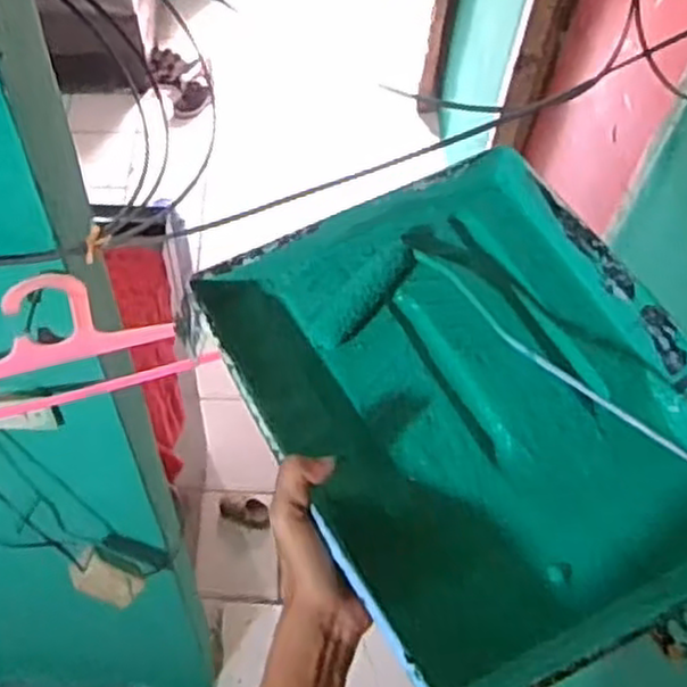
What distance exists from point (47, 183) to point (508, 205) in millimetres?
373

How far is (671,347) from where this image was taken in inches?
24.65

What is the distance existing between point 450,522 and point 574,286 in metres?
0.212

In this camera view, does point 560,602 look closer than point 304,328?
Yes

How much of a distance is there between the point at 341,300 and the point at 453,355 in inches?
3.58

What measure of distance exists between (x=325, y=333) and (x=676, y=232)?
3.395ft

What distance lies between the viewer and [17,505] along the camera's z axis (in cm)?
105.7

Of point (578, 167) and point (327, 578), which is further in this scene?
point (578, 167)

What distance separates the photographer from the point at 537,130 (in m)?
2.221

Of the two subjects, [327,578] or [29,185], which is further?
[29,185]

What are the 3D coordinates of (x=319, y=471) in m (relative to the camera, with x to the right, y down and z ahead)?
(-0.018, 0.078, 0.522)

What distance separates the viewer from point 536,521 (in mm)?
585

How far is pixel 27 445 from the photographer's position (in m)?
1.059

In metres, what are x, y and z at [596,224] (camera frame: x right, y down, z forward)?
(0.628, -0.307, 2.197)

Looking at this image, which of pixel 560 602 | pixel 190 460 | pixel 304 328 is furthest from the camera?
pixel 190 460

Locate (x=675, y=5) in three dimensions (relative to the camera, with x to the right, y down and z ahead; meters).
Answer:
(0.624, -0.652, 1.654)

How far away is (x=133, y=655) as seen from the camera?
6.723 ft

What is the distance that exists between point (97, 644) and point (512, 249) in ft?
5.787

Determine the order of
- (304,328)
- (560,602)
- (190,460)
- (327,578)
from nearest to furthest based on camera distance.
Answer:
1. (327,578)
2. (560,602)
3. (304,328)
4. (190,460)

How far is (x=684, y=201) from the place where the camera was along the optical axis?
143.0 centimetres

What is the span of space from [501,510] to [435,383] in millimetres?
97

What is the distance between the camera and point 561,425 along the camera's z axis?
0.620m

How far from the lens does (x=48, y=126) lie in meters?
0.634
